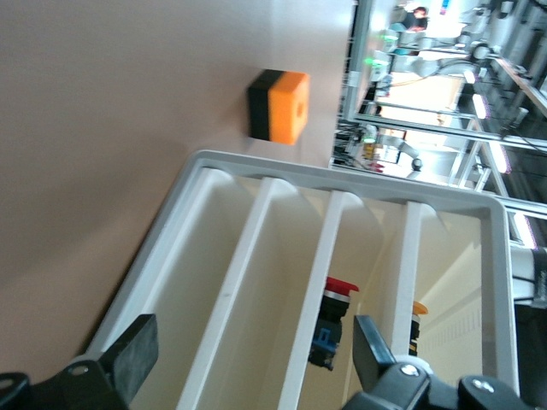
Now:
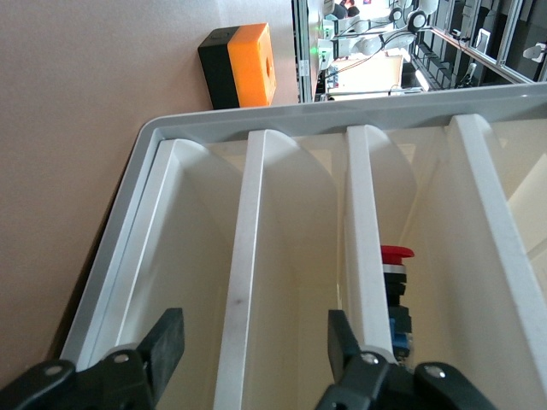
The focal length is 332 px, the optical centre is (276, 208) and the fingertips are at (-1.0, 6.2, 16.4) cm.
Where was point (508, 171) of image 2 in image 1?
[451, 246]
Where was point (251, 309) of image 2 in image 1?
[234, 303]
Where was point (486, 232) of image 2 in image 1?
[396, 290]
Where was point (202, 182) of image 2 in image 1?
[225, 199]
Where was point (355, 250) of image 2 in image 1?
[308, 280]
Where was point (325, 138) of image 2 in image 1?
[318, 191]
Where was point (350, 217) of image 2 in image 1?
[314, 256]
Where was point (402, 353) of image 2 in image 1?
[329, 354]
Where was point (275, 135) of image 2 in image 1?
[282, 183]
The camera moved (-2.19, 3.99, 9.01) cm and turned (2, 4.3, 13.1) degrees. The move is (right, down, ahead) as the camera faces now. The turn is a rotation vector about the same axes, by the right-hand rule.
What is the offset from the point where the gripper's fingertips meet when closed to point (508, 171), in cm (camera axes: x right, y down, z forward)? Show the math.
In image 1: (451, 246)
Lens distortion: small
Corrected for the turn = (451, 246) rotated by (-2, -4.3, -13.1) degrees = (426, 220)
Parallax in x = 426 - 508 = -82 px
Pixels from centre = 426 - 276 = 150 px
Depth = (focal length * move right - pixels from centre * move ahead) / parallax = (332 * (-2.19) - 150 * 9.01) / (-82) = (-727.08 - 1351.5) / (-82) = -2078.58 / (-82) = 25.3 cm
Right of the camera ~ 17.9 cm
Down from the camera ~ -2.9 cm
From the fingertips = (right, down, depth) - fingertips = (17.9, -2.9, 25.3) - (-1.0, 6.2, 16.4) = (18.9, -9.1, 8.9) cm
Would the fingertips close on that exact spot? no
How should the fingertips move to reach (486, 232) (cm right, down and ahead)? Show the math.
In image 1: (396, 290)
Lens distortion: small
Corrected for the turn = (396, 290) rotated by (-2, -4.3, -13.1) degrees = (386, 274)
Parallax in x = 386 - 486 = -100 px
Pixels from centre = 386 - 276 = 110 px
Depth = (focal length * move right - pixels from centre * move ahead) / parallax = (332 * (-2.19) - 110 * 9.01) / (-100) = (-727.08 - 991.1) / (-100) = -1718.18 / (-100) = 17.2 cm
Right of the camera = (x - centre x) * depth / focal length = (486 - 276) * 17.2 / 332 = 10.9 cm
Down from the camera = (y - centre y) * depth / focal length = (232 - 208) * 17.2 / 332 = 1.2 cm
From the fingertips = (right, down, depth) - fingertips = (10.9, 1.2, 17.2) - (-1.0, 6.2, 16.4) = (11.9, -5.0, 0.8) cm
Would the fingertips close on that exact spot? no
